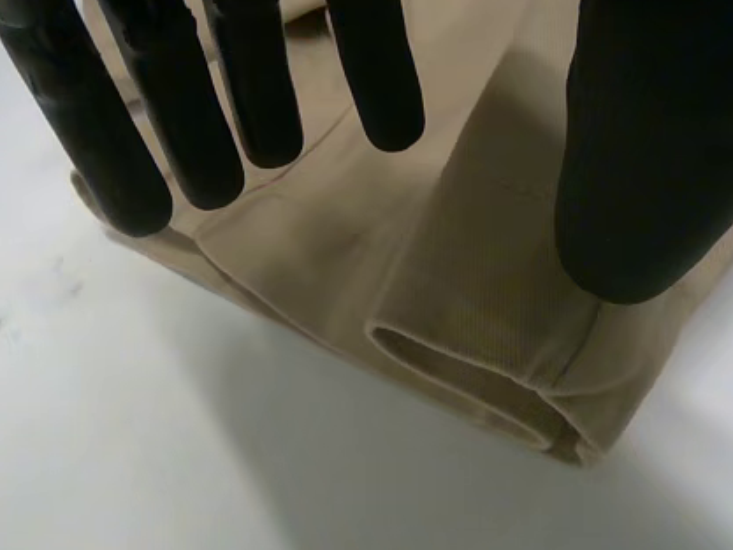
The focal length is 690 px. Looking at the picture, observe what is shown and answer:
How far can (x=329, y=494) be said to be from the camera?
182 mm

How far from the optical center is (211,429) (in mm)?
202

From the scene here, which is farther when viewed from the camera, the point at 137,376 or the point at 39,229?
the point at 39,229

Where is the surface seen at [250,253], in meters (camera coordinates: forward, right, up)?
(0.218, -0.037, 0.007)

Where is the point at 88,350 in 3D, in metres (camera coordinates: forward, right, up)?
(0.238, -0.097, -0.026)

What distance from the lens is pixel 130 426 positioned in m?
0.211

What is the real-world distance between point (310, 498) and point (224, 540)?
0.026 meters

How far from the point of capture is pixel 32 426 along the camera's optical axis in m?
0.226

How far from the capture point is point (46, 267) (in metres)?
0.279

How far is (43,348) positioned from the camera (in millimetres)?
248

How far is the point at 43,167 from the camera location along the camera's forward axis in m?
0.335

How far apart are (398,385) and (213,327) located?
0.217 feet

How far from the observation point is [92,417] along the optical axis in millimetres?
219

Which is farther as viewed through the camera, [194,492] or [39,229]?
[39,229]

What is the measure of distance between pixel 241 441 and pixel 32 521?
0.230 ft

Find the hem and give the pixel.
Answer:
[486,369]
